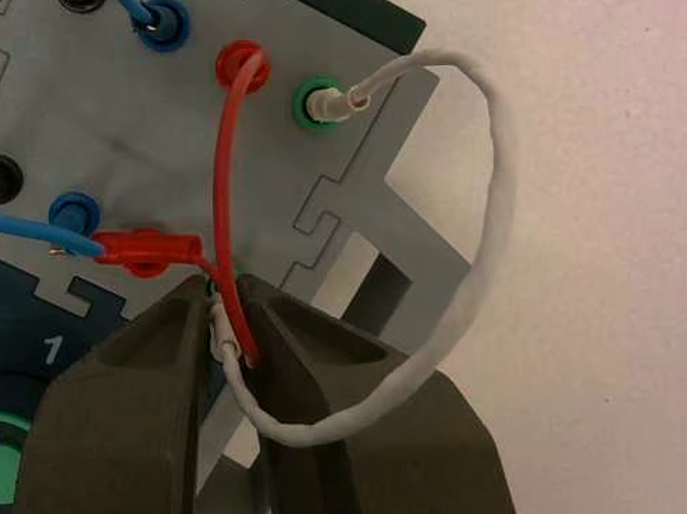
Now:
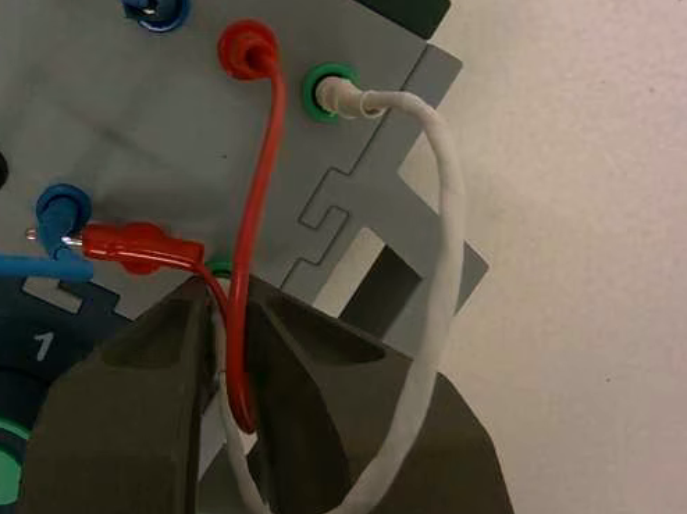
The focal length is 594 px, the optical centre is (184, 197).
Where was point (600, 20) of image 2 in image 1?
[574, 49]
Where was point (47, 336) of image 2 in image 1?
[56, 340]
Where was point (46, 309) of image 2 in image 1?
[56, 313]
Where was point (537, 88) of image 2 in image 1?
[519, 113]
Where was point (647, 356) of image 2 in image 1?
[644, 375]
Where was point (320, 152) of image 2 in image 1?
[311, 160]
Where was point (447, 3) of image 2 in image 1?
[423, 24]
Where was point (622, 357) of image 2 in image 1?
[619, 377]
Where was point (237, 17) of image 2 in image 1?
[232, 38]
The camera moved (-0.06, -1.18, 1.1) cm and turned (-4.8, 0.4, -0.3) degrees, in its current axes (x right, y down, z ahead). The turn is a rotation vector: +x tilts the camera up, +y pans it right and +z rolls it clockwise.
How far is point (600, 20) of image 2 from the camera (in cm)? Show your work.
Same point in image 1: (574, 49)
Lens distortion: small
Without the rotation = (574, 49) rotated by (4.8, -0.4, 0.3) degrees = (579, -2)
Parallax in y = -2 − 20 = -22 px
Pixels from centre = -2 − 197 = -199 px
Depth = (focal length × move down − pixels from centre × move ahead) ÷ parallax = (594 × (-1.18) − (-199) × 1.1) ÷ (-22) = (-700.92 − (-218.9)) ÷ (-22) = -482.02 ÷ (-22) = 21.9 cm
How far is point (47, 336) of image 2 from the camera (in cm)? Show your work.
Same point in image 1: (56, 340)
Lens distortion: small
Without the rotation = (56, 340) rotated by (4.8, -0.4, 0.3) degrees = (53, 288)
Parallax in y = 288 − 336 = -48 px
Pixels from centre = 288 − 197 = 91 px
Depth = (focal length × move down − pixels from centre × move ahead) ÷ parallax = (594 × (-1.18) − 91 × 1.1) ÷ (-48) = (-700.92 − 100.1) ÷ (-48) = -801.02 ÷ (-48) = 16.7 cm
